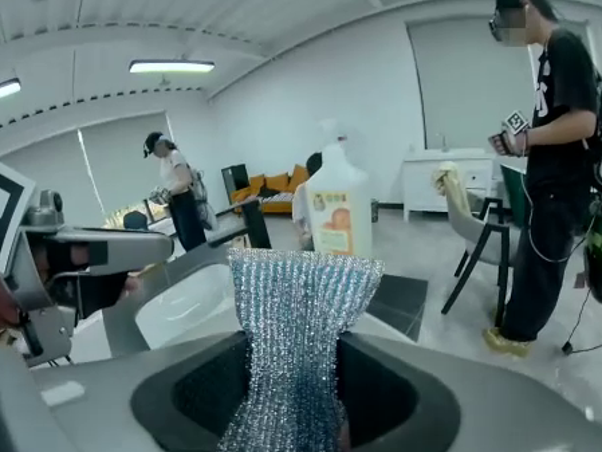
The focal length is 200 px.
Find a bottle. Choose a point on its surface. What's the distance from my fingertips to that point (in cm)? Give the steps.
Where the fingertips would meet: at (281, 327), depth ≈ 10.7 cm
Bottle: at (337, 191), depth ≈ 29.3 cm
Forward = object depth − fingertip depth = 29.3 − 10.7 = 18.6 cm
Right of the fingertips ≈ 7.1 cm
Down from the fingertips ≈ -11.5 cm
Straight-line distance = √(forward² + right² + down²) = √(18.6² + 7.1² + (-11.5)²) = 23.0 cm
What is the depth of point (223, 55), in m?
2.419
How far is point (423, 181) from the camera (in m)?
2.007
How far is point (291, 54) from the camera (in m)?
2.480
